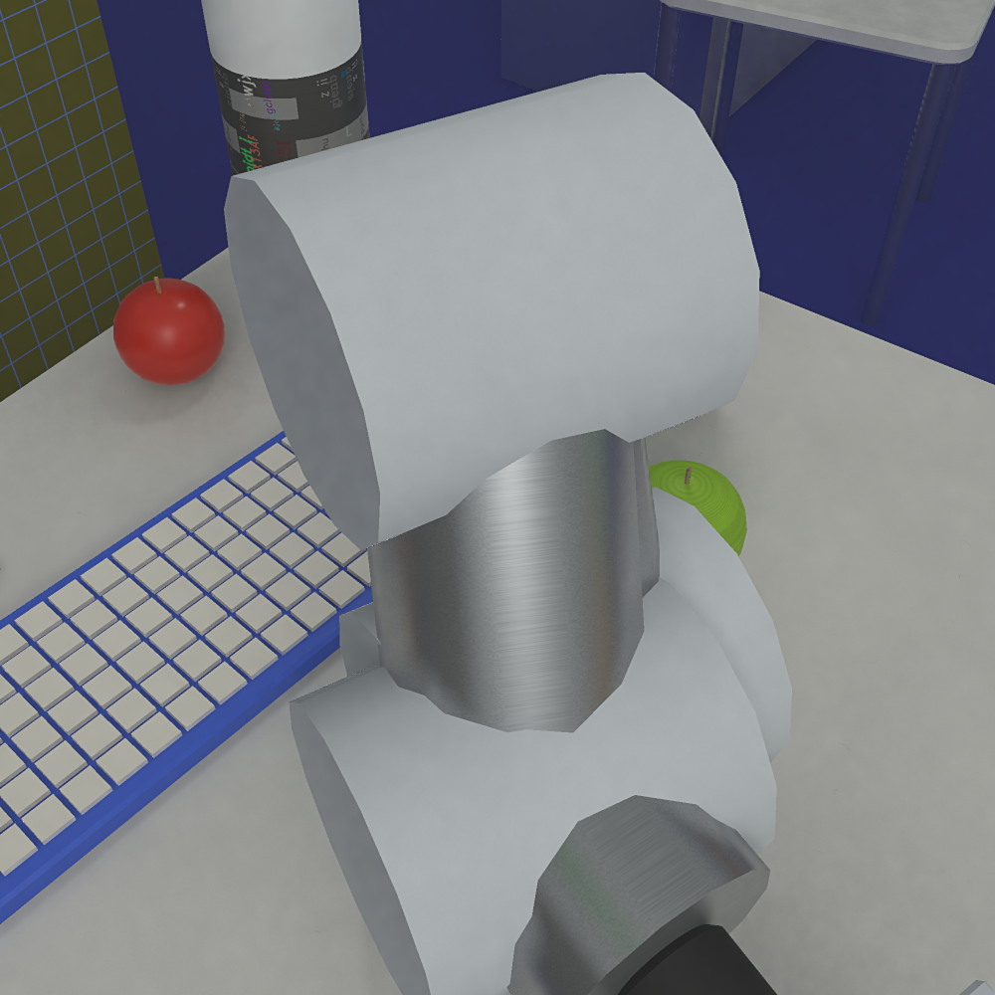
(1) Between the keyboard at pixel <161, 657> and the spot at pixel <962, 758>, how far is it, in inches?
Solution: 15.0 inches
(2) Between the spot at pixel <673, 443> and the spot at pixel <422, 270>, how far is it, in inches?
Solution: 16.7 inches
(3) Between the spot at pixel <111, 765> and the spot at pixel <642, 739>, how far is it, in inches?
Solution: 11.3 inches
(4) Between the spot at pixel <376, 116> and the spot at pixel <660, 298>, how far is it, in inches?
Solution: 83.4 inches
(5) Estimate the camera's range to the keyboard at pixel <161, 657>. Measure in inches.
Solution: 22.8 inches
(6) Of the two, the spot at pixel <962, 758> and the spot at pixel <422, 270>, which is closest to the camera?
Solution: the spot at pixel <422, 270>
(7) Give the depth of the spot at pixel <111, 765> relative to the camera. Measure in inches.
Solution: 21.0 inches
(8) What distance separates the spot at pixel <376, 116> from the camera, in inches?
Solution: 90.8 inches
